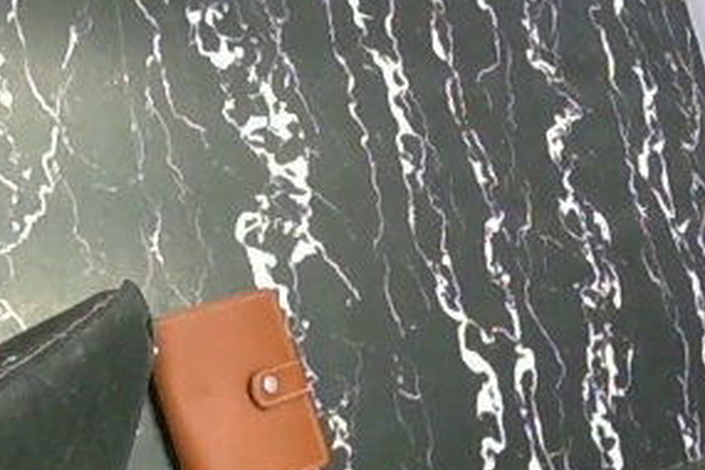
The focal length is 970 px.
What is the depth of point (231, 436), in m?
0.51
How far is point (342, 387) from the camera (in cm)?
57.6
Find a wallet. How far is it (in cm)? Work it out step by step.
Location: (241, 416)
Endpoints: (164, 422), (305, 378)
Size in the image = √((305 − 164)² + (422 − 378)²) = 148 px
Physical size ≈ 8.0 cm
Depth = focal length × physical size ÷ size in the image = 970 × 8.0 ÷ 148 = 52.4 cm
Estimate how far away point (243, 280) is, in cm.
55.7
